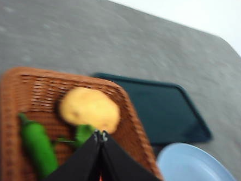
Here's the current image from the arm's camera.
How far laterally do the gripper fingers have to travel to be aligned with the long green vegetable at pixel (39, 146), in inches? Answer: 2.9 left
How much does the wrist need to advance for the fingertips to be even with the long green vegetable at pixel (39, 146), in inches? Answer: 5.7
